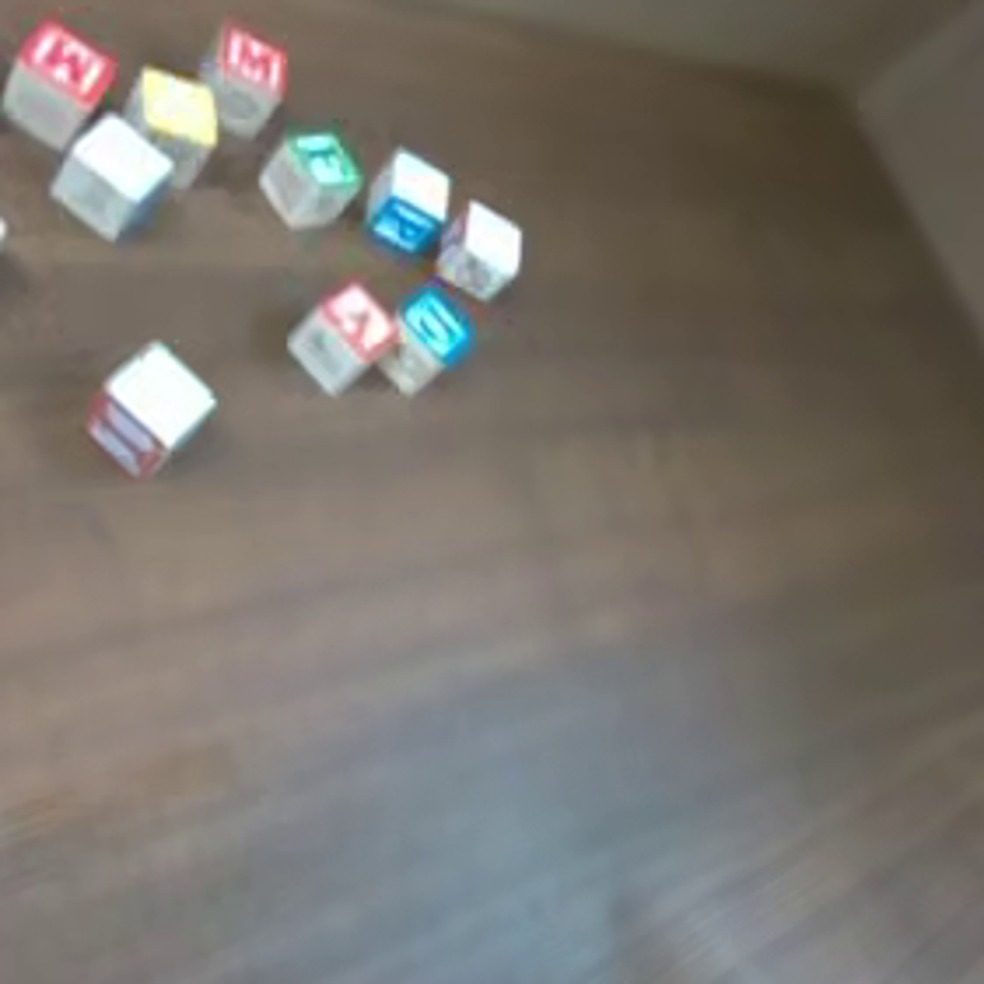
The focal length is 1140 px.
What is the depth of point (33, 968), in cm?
33.4
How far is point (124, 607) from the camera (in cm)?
40.0
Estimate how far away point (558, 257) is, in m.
0.64
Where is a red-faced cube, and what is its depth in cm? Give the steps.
Pixel: (64, 71)
Edge pixels: (28, 133), (82, 43)
Apparent size = sqrt((82 - 28)^2 + (133 - 43)^2) = 105 px
Physical size ≈ 4.2 cm
Distance = focal length * physical size / apparent size = 1140 * 4.2 / 105 = 45.6 cm
